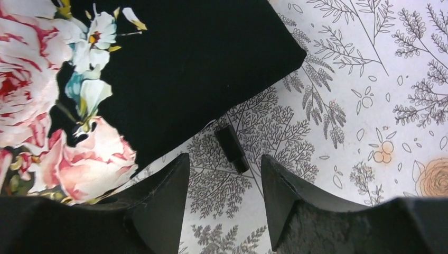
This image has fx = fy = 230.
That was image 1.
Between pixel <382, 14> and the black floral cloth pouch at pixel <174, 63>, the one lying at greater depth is pixel <382, 14>.
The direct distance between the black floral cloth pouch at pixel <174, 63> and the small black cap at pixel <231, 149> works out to 66mm.
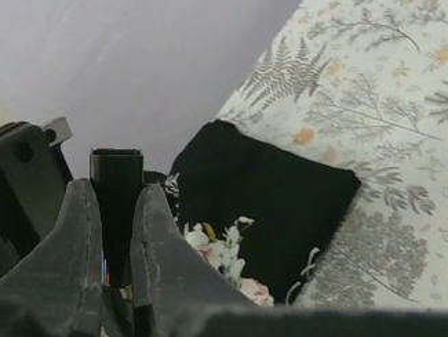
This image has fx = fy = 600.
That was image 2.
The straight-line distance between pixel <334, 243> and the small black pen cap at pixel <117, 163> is 412mm.
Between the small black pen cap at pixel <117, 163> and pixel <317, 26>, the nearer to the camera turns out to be the small black pen cap at pixel <117, 163>.
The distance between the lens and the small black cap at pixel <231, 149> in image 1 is 156mm.
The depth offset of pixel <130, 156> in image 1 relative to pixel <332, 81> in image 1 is -34mm.
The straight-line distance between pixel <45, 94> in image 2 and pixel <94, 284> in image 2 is 639mm.
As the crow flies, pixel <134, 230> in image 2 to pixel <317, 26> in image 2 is 617mm.
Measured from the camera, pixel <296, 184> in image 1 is 92mm away.
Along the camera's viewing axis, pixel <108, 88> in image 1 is 132mm out.
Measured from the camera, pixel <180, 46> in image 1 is 135mm away.
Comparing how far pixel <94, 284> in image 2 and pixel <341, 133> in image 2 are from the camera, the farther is pixel <341, 133> in image 2.
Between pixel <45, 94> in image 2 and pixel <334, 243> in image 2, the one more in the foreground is pixel <334, 243> in image 2.
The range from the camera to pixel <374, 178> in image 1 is 169mm.
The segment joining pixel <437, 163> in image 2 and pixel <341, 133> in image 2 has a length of 106mm.
